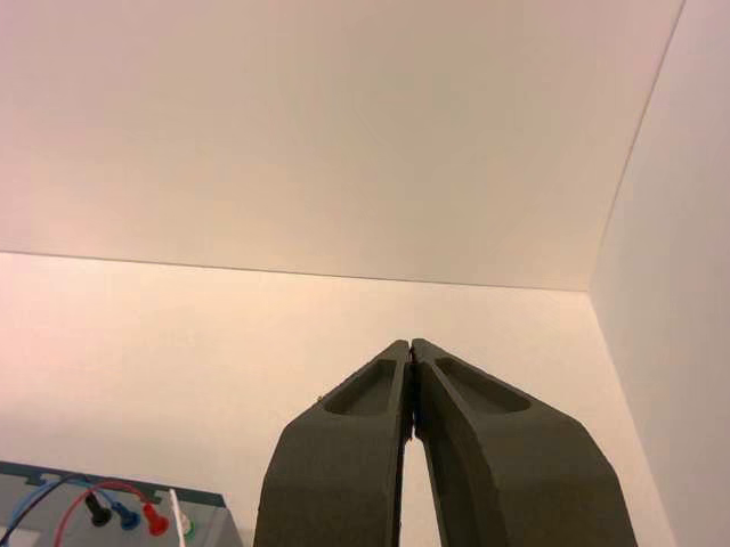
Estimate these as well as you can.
Q: What depth does the camera see the point at (581, 292) at?
A: 69.0 centimeters.
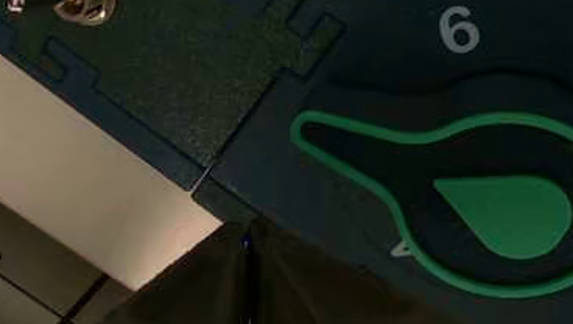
Q: What depth does the camera see the point at (78, 265) at?
A: 48.9 centimeters.
